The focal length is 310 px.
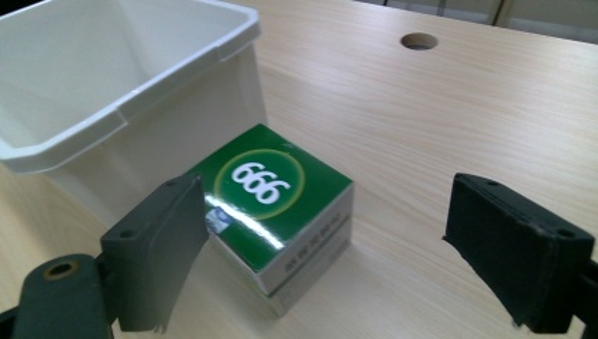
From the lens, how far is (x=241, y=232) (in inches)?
6.34

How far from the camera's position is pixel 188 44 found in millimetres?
297

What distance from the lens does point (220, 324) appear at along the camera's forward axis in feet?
0.661

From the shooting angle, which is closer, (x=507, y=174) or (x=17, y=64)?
(x=507, y=174)

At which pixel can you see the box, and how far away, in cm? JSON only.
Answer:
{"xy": [274, 205], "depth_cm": 17.0}

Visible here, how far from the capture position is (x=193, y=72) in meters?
0.191

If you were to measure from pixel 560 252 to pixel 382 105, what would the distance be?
0.928 feet

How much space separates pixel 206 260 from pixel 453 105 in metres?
0.280

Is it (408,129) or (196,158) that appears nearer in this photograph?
(196,158)

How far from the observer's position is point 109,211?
0.190 m

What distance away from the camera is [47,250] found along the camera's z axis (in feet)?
0.845

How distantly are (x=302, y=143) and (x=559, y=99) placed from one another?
0.853 feet

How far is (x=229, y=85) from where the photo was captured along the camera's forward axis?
0.224m

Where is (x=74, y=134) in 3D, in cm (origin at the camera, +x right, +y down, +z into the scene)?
(-11.1, -1.7, 15.0)

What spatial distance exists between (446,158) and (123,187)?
0.837ft

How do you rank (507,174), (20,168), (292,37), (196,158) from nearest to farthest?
(20,168)
(196,158)
(507,174)
(292,37)

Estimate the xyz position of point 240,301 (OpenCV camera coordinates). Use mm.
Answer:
(-40, 91, 211)

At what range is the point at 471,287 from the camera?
7.93 inches
